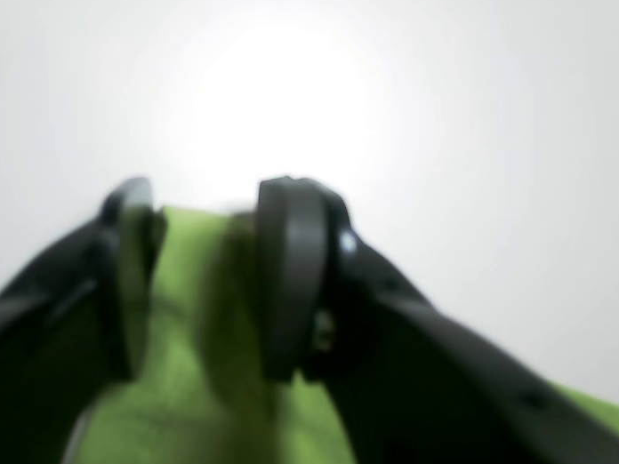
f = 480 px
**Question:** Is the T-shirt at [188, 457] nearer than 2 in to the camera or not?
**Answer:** no

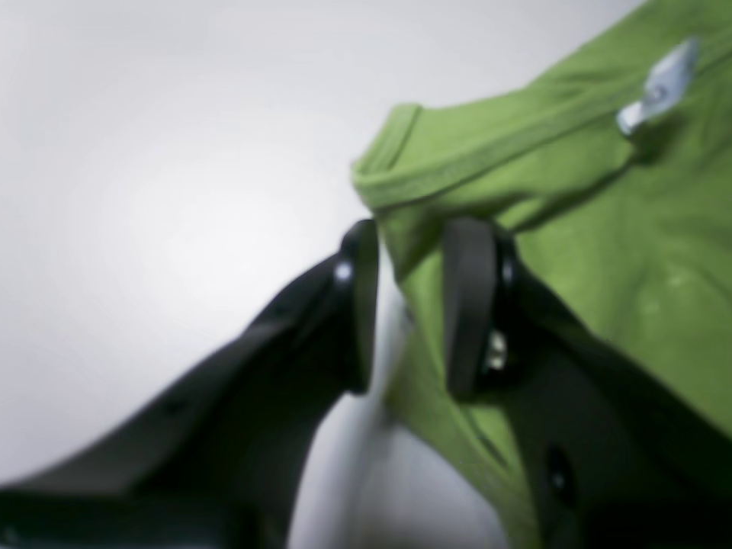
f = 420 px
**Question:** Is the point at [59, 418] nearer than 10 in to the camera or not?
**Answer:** yes

